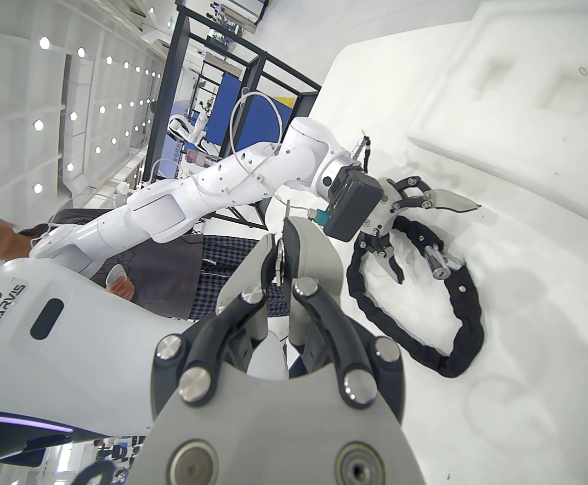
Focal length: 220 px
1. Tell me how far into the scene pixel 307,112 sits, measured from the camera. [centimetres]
113.8 centimetres or so.
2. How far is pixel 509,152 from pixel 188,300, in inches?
Roughly 32.1 inches.
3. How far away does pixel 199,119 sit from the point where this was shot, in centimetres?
It's 230.7 centimetres away.
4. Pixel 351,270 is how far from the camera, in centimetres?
Somewhere near 39.1 centimetres.
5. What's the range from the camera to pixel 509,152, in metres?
The camera is 0.213 metres from pixel 509,152.
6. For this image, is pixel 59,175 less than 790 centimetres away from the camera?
Yes.
